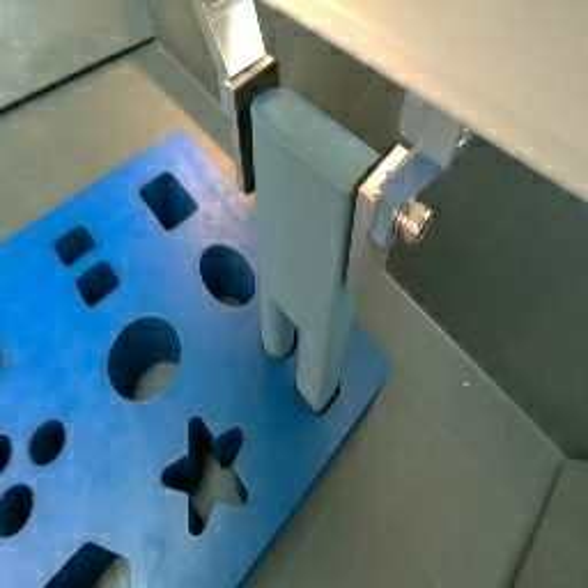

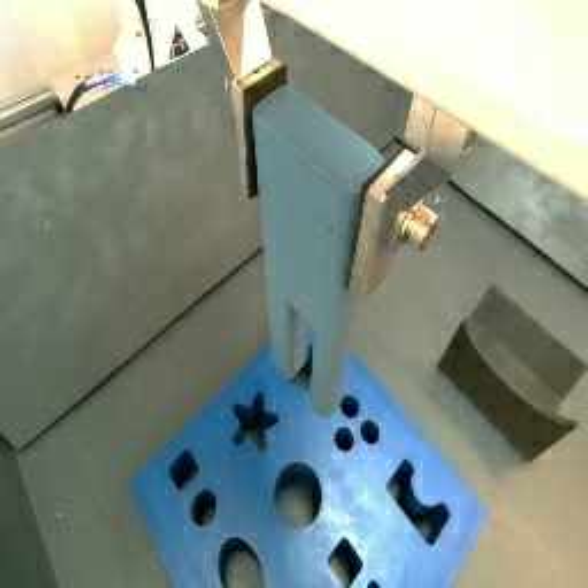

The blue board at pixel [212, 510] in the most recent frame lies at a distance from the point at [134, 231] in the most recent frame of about 249 millimeters.
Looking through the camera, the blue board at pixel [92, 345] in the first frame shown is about 220 millimeters away.
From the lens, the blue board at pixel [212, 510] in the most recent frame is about 342 millimeters away.
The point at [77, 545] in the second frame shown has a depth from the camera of 342 millimeters.
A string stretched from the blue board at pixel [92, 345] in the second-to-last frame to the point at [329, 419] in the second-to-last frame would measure 149 millimeters.
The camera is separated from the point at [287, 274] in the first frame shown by 157 millimeters.
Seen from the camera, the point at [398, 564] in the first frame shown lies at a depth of 226 millimeters.
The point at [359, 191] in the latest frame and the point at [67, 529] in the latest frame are 385 millimeters apart.
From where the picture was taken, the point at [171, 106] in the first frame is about 401 millimeters away.
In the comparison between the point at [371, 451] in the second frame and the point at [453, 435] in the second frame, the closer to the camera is the point at [371, 451] in the second frame.
